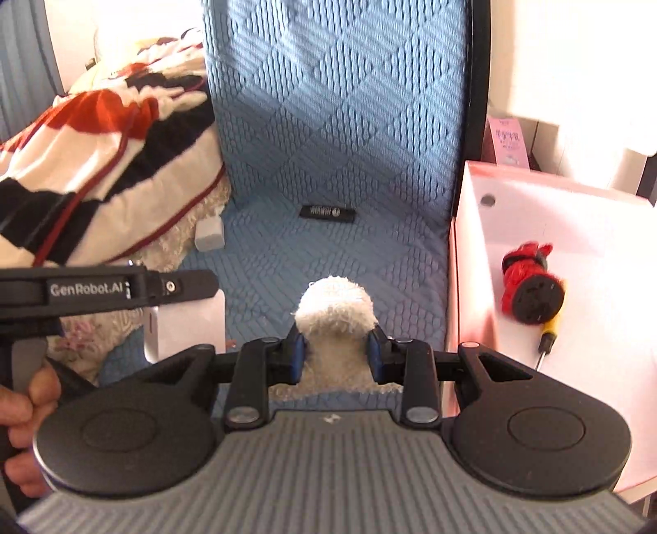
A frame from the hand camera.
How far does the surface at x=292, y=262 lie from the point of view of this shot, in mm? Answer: Approximately 396 mm.
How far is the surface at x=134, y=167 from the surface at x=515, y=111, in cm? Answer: My estimate is 48.5 cm.
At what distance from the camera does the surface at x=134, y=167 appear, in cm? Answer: The surface at x=134, y=167 sits about 32.9 cm away.
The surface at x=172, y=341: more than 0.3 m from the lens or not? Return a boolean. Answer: False
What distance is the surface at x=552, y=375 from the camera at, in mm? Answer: Looks like 237 mm.
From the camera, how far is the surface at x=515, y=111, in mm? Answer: I'd estimate 284 mm.
